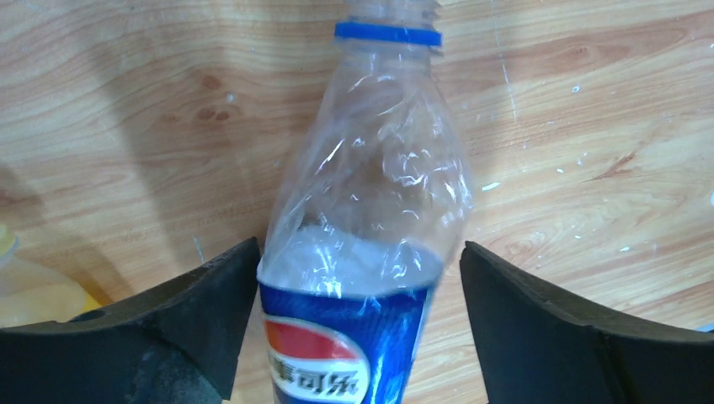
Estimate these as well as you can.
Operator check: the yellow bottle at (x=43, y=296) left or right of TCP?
Left
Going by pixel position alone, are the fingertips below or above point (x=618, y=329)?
Above
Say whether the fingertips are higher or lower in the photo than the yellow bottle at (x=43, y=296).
Higher
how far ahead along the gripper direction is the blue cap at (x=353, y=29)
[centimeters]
~3.6 centimeters
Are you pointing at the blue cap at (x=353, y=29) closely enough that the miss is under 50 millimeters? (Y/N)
N
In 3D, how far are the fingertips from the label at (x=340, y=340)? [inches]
~1.6 inches
